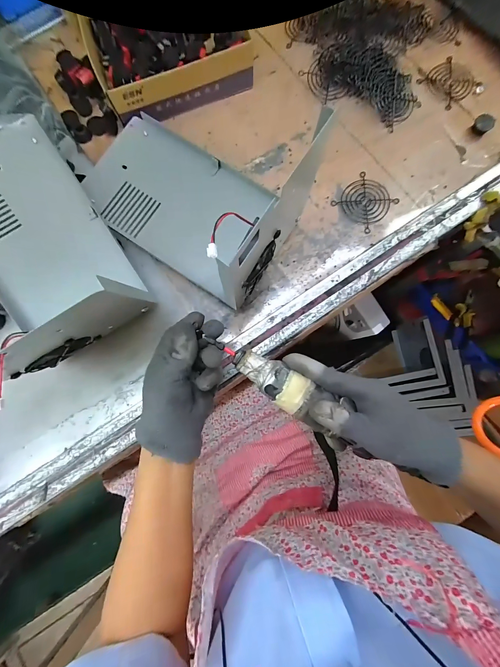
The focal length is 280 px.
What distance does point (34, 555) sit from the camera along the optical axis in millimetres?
1047

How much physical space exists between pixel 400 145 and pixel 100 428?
0.557 meters

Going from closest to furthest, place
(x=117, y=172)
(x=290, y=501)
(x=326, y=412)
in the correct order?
1. (x=326, y=412)
2. (x=290, y=501)
3. (x=117, y=172)

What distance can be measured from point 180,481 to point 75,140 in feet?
1.603

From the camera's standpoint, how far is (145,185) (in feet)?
1.220

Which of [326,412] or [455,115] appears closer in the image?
[326,412]

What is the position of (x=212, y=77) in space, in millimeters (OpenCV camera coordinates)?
(-52, -356, 383)

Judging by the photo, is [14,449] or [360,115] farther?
[360,115]

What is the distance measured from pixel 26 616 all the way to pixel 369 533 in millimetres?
1508

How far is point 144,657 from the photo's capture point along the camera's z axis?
0.725 feet

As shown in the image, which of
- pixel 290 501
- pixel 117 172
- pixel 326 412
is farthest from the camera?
pixel 117 172

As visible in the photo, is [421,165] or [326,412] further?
[421,165]

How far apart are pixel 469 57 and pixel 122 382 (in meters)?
0.668

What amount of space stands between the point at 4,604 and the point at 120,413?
1.248 meters

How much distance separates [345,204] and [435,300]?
450mm

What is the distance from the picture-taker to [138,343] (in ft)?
1.187

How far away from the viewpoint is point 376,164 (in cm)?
38.8

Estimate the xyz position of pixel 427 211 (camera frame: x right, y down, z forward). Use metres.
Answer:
(0.237, -0.164, 0.369)

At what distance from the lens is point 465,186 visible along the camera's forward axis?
14.53 inches

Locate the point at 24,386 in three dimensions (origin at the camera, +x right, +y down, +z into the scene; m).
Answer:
(-0.298, 0.070, 0.363)

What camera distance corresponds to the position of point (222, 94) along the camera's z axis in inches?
15.67

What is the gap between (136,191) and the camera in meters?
0.370

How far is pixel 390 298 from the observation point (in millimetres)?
773
